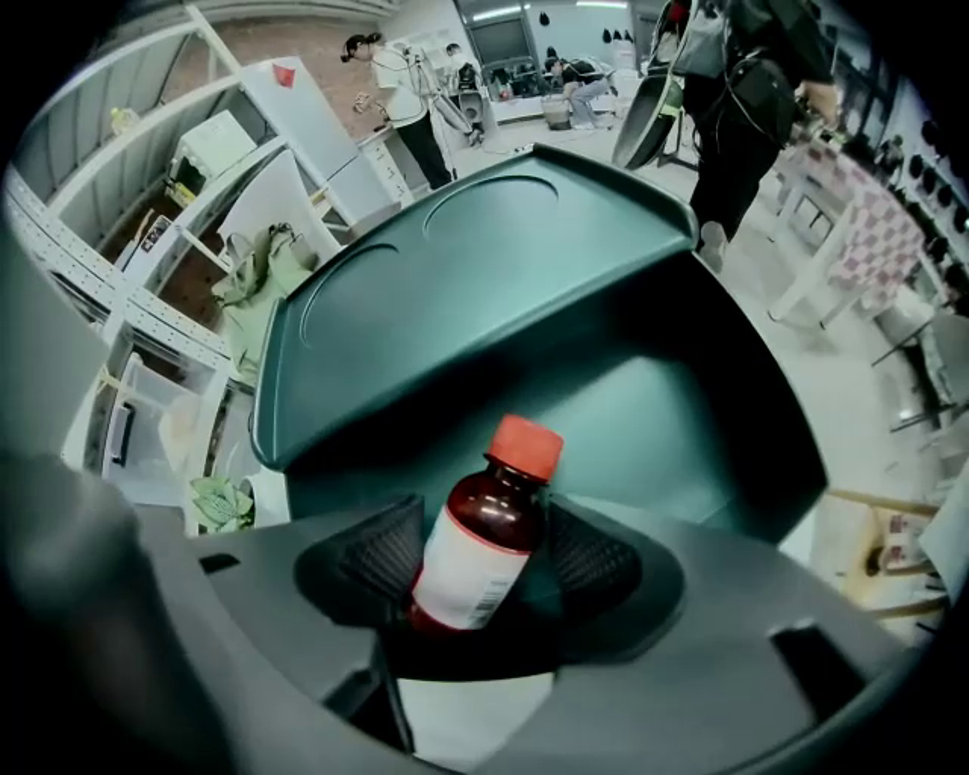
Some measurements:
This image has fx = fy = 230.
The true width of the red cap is 2.9 centimeters.
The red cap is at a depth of 9.1 centimeters.
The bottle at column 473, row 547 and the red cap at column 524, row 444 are 4.4 centimeters apart.
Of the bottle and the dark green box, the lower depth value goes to the bottle.
